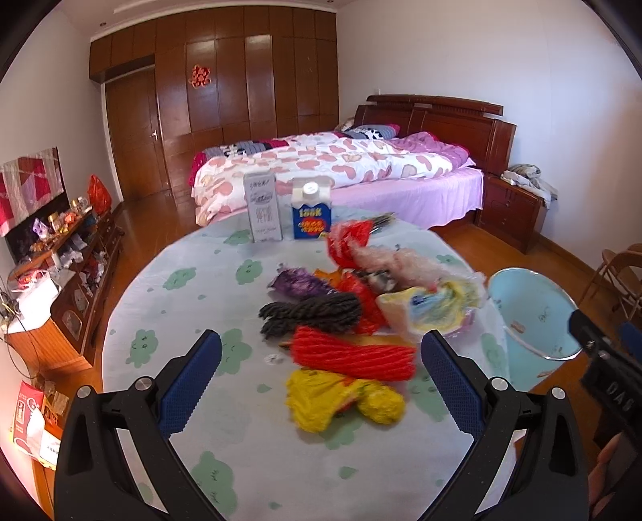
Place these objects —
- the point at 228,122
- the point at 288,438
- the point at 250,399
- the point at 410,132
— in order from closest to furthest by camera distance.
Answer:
the point at 288,438
the point at 250,399
the point at 410,132
the point at 228,122

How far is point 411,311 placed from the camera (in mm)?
215

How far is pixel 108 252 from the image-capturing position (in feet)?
4.570

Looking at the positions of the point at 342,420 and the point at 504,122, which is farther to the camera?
the point at 504,122

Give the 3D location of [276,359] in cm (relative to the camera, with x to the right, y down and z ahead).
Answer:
(-4.9, 10.3, 25.1)

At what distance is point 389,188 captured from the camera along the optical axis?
4.004ft

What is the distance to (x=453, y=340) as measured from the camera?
24.5cm

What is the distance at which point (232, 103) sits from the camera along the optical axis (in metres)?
2.657

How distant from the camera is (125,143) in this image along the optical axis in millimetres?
2419

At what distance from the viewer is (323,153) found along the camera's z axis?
139.2 cm

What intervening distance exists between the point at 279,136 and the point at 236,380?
143.57 inches

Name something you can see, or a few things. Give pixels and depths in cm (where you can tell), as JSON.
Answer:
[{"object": "bed", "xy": [332, 168], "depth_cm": 114.7}, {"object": "cluttered low cabinet", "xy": [68, 277]}, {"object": "purple wrapper", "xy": [298, 282], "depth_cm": 28.4}, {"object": "red mesh roll", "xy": [352, 355]}, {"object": "dark mesh roll", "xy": [311, 316]}, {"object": "yellow wrapper", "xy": [340, 398], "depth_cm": 17.6}]

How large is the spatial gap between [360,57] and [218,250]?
3.682 meters

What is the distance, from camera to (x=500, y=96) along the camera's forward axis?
53.85 inches

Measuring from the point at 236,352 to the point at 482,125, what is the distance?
2.337 meters

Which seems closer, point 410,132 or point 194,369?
point 194,369

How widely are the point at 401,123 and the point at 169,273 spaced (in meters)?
2.702

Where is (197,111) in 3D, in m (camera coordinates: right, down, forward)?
(-1.616, -1.981, 2.480)
